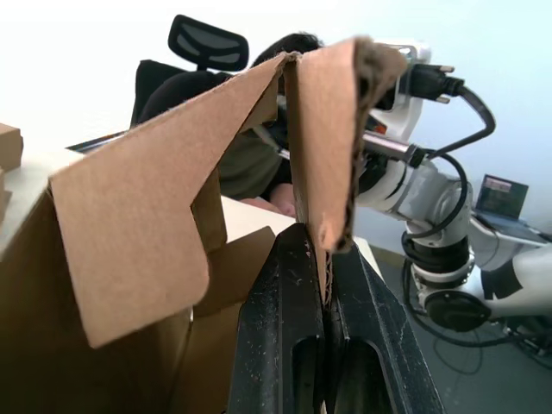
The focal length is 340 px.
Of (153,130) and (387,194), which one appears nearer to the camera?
(153,130)

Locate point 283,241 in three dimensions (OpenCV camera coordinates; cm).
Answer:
(0.1, 0.7, 7.3)

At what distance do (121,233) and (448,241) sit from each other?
328mm

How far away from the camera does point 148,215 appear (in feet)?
0.210

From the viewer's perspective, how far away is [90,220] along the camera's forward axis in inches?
2.64

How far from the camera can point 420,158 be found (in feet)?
0.652

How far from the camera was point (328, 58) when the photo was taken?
0.061m

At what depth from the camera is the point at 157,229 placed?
6.5cm

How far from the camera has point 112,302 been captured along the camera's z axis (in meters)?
0.068

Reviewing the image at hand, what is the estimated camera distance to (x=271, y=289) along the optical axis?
0.066m

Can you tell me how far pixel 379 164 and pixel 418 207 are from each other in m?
0.066

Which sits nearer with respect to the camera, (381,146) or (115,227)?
(115,227)

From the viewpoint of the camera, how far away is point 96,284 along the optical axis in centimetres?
6.8

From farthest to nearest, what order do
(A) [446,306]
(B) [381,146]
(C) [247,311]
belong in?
1. (A) [446,306]
2. (B) [381,146]
3. (C) [247,311]

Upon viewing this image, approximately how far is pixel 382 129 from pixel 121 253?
22.3 centimetres

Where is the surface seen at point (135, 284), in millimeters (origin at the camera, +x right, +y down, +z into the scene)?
(-28, 15, 67)

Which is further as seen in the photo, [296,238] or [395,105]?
[395,105]

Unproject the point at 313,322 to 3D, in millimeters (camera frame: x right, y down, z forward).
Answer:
(7, 20, 60)

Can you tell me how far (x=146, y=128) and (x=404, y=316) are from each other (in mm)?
60

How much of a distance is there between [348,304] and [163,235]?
0.037 m

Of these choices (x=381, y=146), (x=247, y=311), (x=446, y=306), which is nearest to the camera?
(x=247, y=311)

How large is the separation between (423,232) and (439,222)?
2.0 cm

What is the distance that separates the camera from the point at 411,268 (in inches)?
15.45
